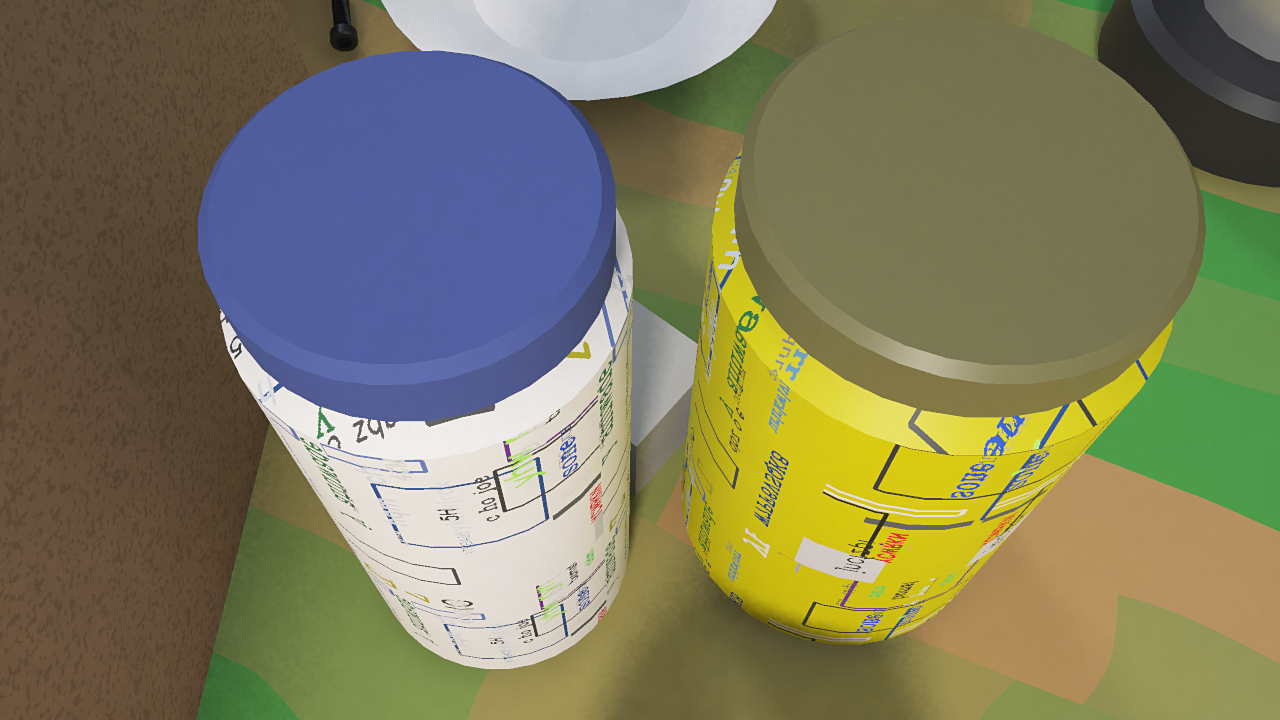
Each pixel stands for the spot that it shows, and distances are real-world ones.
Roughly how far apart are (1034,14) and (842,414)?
0.899 feet

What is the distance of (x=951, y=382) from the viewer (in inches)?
6.23

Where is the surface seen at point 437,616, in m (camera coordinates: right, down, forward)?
(-0.043, 0.054, 0.230)

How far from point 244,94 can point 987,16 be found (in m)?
0.26

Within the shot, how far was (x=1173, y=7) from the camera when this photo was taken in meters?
0.34

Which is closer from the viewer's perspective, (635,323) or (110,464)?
(110,464)

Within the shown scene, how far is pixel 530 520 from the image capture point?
7.42 inches

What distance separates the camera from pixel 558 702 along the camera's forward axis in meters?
0.27

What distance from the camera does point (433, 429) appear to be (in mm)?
156

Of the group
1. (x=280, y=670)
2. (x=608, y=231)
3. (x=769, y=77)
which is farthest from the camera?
(x=769, y=77)

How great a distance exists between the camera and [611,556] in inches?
9.65

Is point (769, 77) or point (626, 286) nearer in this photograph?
point (626, 286)

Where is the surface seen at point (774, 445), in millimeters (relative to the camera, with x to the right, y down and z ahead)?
(24, 15, 195)

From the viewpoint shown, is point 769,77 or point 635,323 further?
point 769,77

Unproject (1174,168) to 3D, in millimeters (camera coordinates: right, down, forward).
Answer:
(86, -31, 174)

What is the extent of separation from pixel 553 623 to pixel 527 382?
108mm

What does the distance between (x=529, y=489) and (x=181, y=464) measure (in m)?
0.11

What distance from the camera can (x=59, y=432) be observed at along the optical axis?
197 millimetres

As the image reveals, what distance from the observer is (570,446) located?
0.17m

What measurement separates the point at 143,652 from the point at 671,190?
200mm

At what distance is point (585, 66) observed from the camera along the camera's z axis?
1.193 feet

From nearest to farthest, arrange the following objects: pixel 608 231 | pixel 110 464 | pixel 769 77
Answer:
pixel 608 231 < pixel 110 464 < pixel 769 77
